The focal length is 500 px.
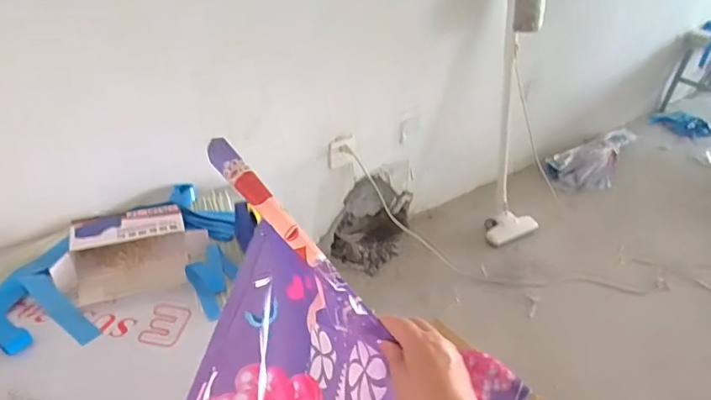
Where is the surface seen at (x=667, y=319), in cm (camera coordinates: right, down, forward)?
(102.0, 39.1, 164.9)

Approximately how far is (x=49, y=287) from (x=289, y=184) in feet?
2.257

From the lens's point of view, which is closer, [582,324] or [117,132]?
[117,132]

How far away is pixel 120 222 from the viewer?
1.010 m

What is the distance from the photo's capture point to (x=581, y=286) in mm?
1830

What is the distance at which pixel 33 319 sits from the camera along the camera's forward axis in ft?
2.896

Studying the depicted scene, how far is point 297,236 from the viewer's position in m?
0.568

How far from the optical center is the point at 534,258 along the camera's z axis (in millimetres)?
1901

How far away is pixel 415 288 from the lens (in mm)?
1622

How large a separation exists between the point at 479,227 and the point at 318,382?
4.374ft

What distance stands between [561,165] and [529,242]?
43.5 centimetres

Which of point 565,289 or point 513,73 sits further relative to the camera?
point 565,289

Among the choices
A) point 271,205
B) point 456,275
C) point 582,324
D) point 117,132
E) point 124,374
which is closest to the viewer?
point 271,205

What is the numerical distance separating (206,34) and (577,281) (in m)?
1.503

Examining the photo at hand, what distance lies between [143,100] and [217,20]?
302 millimetres

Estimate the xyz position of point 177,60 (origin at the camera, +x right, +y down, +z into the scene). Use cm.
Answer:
(-49.2, -38.7, 139.6)

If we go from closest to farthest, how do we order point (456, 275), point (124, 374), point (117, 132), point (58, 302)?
point (124, 374), point (58, 302), point (117, 132), point (456, 275)

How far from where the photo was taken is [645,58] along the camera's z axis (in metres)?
2.485

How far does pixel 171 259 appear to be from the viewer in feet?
3.363

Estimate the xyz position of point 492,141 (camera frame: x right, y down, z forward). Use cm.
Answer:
(47.9, -20.5, 176.9)

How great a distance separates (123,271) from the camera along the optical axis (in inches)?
39.25

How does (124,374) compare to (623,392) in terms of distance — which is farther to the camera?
(623,392)

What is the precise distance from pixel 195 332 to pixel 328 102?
0.818 metres
